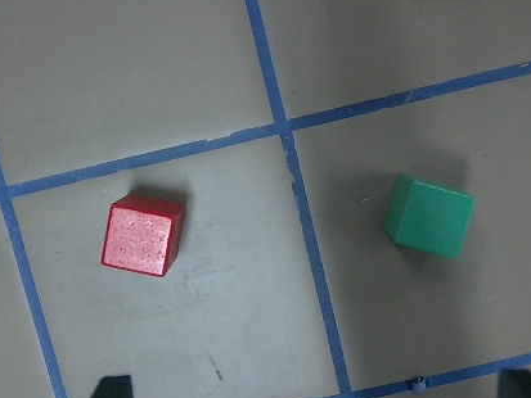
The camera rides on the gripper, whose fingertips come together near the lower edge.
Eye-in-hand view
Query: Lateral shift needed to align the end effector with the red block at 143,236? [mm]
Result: The lateral move that lines the hand up with the red block at 143,236 is 105 millimeters to the left.
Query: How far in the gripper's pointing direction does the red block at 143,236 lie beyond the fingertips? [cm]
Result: The forward offset of the red block at 143,236 from the gripper's fingertips along the approach axis is 28.2 centimeters.
